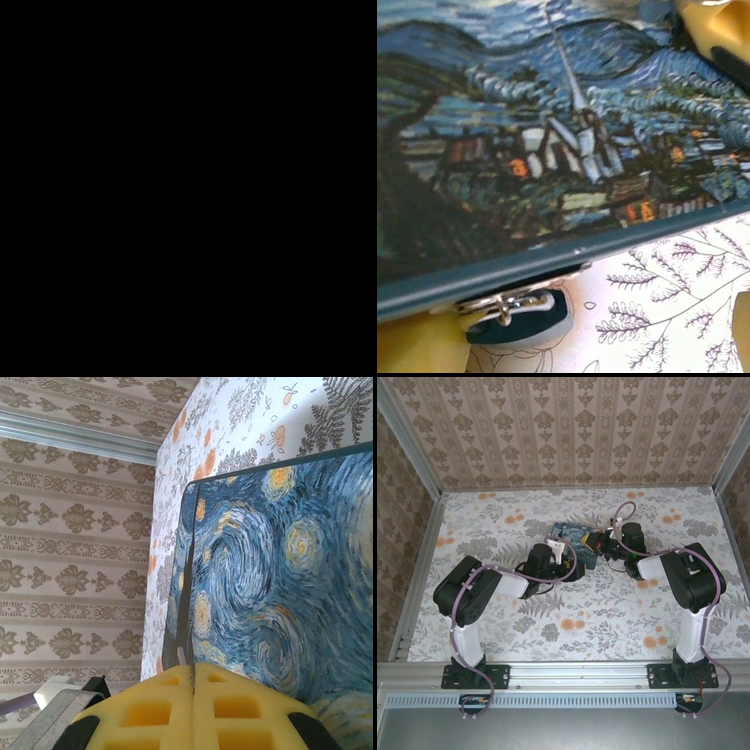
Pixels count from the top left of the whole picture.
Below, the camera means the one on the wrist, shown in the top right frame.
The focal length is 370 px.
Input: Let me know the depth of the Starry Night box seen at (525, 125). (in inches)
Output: From where the picture was taken, the Starry Night box seen at (525, 125) is about 2.3 in away.
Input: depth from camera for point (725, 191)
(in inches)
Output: The estimated depth of point (725, 191) from the camera is 3.0 in.
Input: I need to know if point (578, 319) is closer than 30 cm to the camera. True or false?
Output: true
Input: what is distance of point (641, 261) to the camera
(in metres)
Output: Along the camera's viewing axis, point (641, 261) is 0.156 m out.
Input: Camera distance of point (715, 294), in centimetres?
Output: Relative to the camera, point (715, 294) sits at a depth of 17.0 cm.
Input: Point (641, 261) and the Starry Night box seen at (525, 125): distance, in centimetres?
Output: Measured in 3D, the distance from point (641, 261) to the Starry Night box seen at (525, 125) is 11.3 cm.
